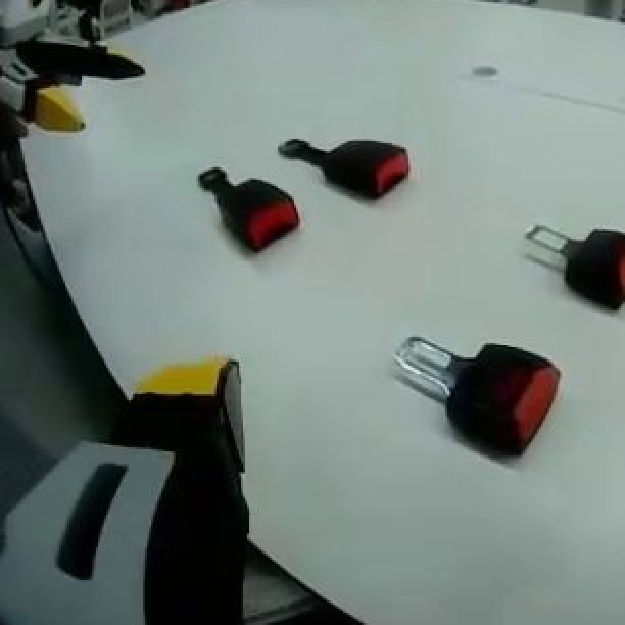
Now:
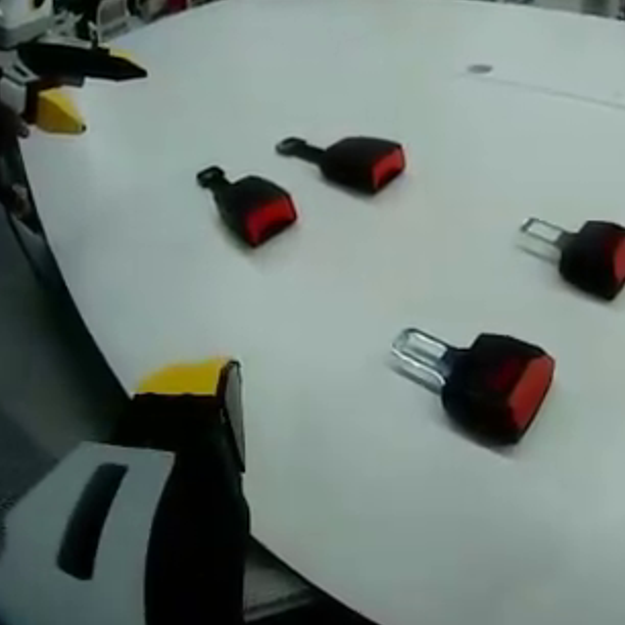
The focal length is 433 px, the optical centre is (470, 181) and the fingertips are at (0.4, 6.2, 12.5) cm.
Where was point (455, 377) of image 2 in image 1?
[460, 388]
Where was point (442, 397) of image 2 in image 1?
[446, 407]
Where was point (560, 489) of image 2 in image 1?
[563, 497]
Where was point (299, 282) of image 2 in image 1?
[301, 286]
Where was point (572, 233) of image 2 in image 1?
[579, 242]
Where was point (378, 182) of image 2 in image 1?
[382, 187]
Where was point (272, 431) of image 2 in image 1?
[272, 433]
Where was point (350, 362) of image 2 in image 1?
[353, 366]
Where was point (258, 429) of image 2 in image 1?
[257, 431]
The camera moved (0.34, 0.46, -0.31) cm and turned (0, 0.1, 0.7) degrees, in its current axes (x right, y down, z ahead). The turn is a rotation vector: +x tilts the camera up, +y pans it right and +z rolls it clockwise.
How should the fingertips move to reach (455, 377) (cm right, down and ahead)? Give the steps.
Match in image 1: (460, 388)
Lens distortion: too large to triangulate
Estimated depth ≈ 20.4 cm
Right of the camera ≈ -0.8 cm
Down from the camera ≈ 10.0 cm
Offset = (right, down, depth) − fingertips = (-0.8, 10.0, 20.4) − (0.4, 6.2, 12.5) = (-1.2, 3.8, 7.9) cm
Between the fingers? no
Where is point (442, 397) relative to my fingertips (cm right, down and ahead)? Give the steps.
Match in image 1: (446, 407)
Lens distortion: too large to triangulate
Estimated depth ≈ 20.2 cm
Right of the camera ≈ -1.5 cm
Down from the camera ≈ 11.1 cm
Offset = (right, down, depth) − fingertips = (-1.5, 11.1, 20.2) − (0.4, 6.2, 12.5) = (-1.9, 4.9, 7.7) cm
Between the fingers? no
